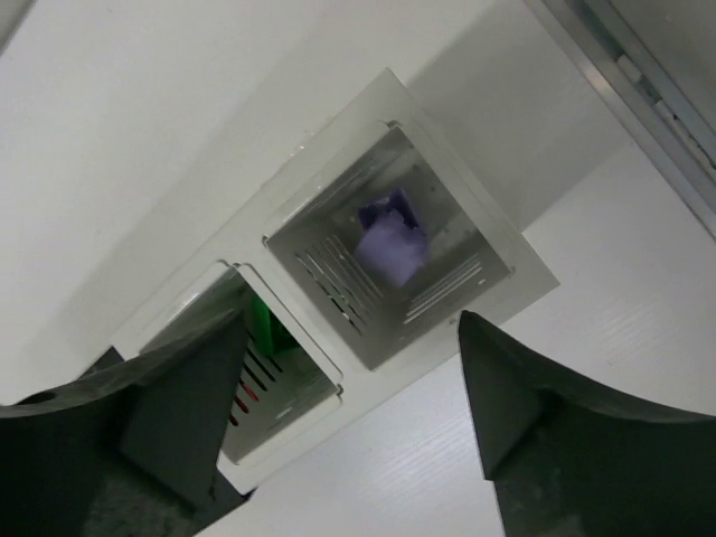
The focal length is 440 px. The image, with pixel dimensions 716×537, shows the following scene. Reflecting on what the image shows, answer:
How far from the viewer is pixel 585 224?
28.6 centimetres

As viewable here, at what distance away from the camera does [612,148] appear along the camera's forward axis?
0.27m

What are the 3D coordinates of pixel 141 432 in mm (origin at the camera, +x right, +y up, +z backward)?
(-42, -31, -81)

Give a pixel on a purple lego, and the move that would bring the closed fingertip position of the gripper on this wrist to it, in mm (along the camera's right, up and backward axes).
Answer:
[391, 241], offset (20, 34, -120)

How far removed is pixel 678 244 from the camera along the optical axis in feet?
0.91

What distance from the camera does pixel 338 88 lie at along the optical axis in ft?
0.97

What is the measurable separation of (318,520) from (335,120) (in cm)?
35.1

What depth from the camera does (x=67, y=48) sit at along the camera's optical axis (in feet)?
1.08

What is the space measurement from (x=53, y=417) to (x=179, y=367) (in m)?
0.04

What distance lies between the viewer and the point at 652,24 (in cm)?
25.9

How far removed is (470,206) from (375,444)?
0.25m

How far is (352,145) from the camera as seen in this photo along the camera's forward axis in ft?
0.57

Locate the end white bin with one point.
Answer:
(446, 284)

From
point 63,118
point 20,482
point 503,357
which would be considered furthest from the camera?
point 63,118

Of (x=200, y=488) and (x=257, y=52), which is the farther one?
(x=257, y=52)

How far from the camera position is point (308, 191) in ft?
0.60

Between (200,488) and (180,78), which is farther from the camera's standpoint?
(180,78)

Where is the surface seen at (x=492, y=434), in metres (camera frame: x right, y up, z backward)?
(0.031, -0.042, -0.108)

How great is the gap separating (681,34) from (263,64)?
0.26 metres
